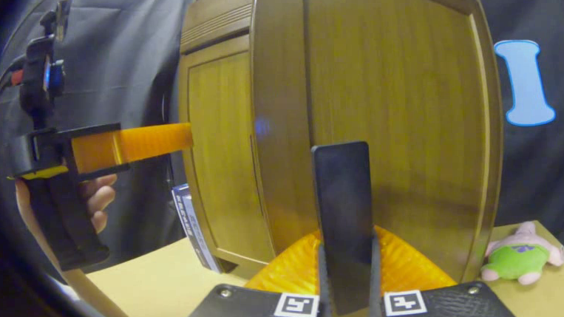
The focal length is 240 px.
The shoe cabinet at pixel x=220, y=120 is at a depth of 415mm.
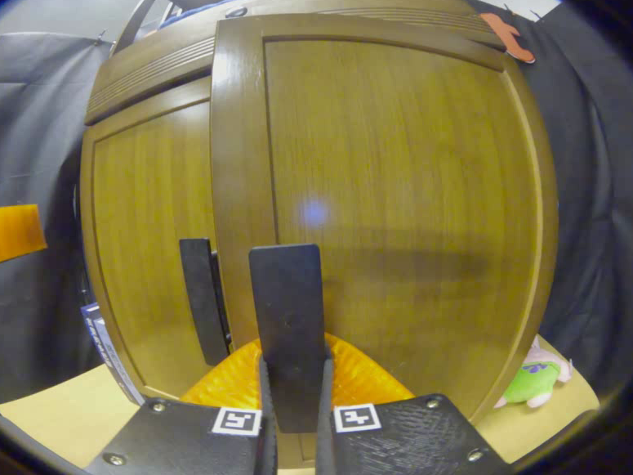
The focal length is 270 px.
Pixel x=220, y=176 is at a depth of 132mm.
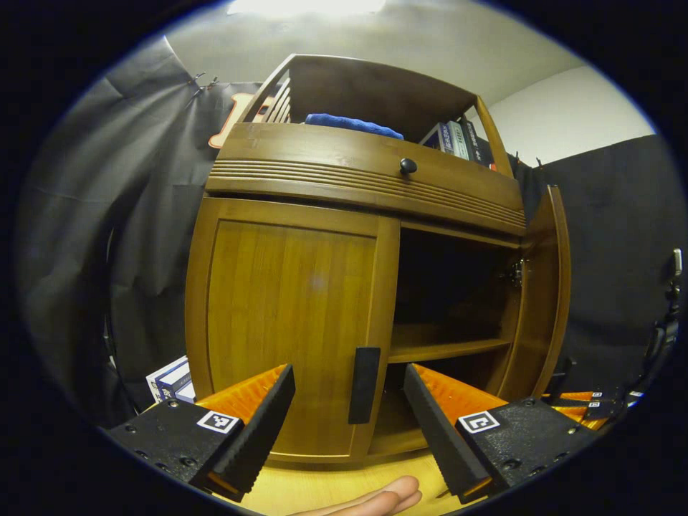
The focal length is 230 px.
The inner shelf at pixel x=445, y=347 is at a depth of 332mm.
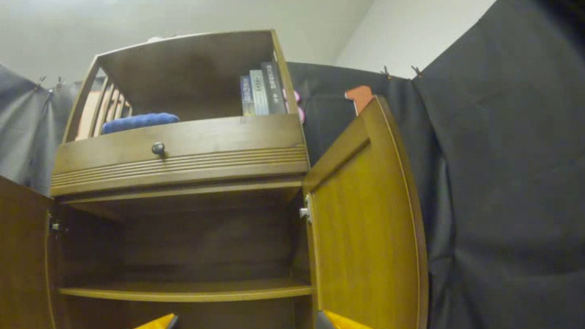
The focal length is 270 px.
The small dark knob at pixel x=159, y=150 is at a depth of 442mm.
